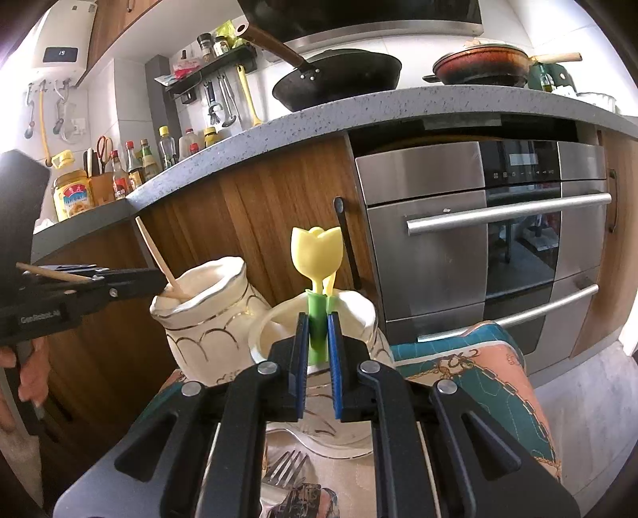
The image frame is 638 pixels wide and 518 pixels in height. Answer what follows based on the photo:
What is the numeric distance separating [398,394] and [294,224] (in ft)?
1.114

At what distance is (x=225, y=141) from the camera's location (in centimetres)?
31.8

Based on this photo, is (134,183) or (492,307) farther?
(134,183)

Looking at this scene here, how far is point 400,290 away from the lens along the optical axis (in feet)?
1.309

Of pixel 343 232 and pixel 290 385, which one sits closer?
pixel 290 385

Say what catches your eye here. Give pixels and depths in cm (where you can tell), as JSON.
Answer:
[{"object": "yellow tulip-shaped utensil", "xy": [317, 255]}, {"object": "steel oven", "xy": [479, 239], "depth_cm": 33.7}, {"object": "patterned cloth", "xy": [479, 379], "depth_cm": 17.1}, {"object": "metal fork", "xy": [285, 470], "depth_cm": 14.7}, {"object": "grey counter", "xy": [359, 108], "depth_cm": 27.3}]

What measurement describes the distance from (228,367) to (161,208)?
409 millimetres

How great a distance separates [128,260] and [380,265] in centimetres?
50.6

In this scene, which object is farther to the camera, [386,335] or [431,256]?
[386,335]

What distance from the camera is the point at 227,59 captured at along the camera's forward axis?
0.657 meters

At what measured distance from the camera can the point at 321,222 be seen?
0.375 metres

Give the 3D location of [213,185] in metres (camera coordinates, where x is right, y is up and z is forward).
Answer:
(-0.173, 0.129, 0.378)

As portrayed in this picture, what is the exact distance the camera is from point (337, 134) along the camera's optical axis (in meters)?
0.314

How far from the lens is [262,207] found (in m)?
0.381

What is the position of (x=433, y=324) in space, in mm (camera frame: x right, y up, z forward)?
(222, -120, 415)

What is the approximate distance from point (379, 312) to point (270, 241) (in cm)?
22.8

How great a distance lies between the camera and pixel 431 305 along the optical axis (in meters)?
0.401

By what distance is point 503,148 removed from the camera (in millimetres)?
271
